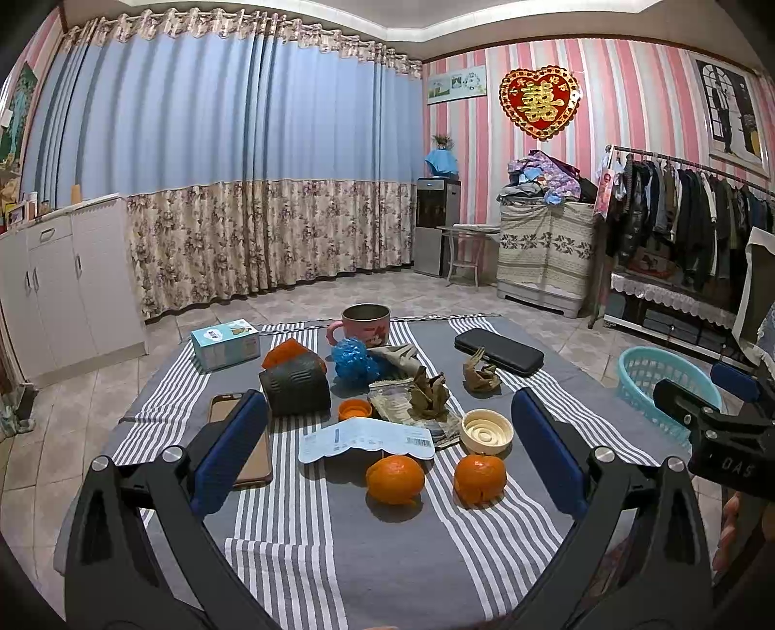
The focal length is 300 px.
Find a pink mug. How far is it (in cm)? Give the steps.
Location: (367, 322)
Endpoints: (332, 323), (389, 326)
Apparent size = sqrt((389 - 332)**2 + (326 - 323)**2) = 57 px
Actual size ~ 9.1 cm
Depth = focal length * actual size / apparent size = 300 * 9.1 / 57 = 47.9 cm
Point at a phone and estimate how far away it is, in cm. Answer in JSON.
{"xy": [256, 471], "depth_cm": 24.3}
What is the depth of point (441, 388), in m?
0.33
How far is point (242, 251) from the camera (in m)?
2.16
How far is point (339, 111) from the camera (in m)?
2.35
